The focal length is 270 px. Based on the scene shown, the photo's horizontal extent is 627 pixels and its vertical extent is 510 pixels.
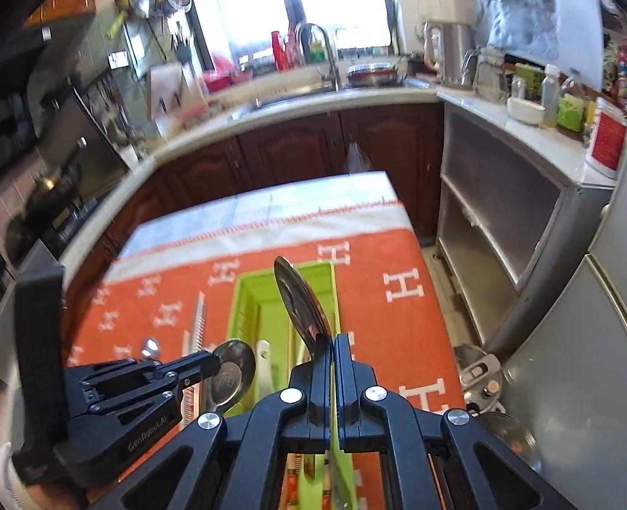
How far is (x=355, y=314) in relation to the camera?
31.0cm

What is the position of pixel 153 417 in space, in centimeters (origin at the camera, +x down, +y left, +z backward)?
(8.4, 8.9, -10.2)

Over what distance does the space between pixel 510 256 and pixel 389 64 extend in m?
1.049

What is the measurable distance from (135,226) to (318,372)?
0.951m

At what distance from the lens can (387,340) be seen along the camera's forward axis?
27.5 cm

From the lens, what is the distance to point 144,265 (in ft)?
1.639

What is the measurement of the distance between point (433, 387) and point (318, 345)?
18.9 centimetres

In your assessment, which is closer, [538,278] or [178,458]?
[178,458]

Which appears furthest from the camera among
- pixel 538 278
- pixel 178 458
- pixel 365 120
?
pixel 365 120

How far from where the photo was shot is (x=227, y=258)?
0.441 meters

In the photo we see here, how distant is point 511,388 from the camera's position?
19.68 inches

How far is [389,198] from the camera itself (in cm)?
47.7

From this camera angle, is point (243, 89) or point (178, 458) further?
point (243, 89)

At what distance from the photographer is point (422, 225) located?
114.4cm

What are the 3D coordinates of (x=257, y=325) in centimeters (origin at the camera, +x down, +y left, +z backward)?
(8.9, 7.3, -32.7)

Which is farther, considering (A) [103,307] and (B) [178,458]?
(A) [103,307]

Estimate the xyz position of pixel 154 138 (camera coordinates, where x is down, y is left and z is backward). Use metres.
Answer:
(-0.552, 0.739, -0.974)

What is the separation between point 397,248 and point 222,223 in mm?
358

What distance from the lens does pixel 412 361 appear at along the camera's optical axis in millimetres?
249

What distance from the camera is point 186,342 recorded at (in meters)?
0.328

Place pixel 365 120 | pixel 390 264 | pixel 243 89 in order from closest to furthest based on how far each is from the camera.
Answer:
pixel 390 264, pixel 365 120, pixel 243 89

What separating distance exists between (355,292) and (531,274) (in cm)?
44.9

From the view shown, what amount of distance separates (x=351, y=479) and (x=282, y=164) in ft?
3.168
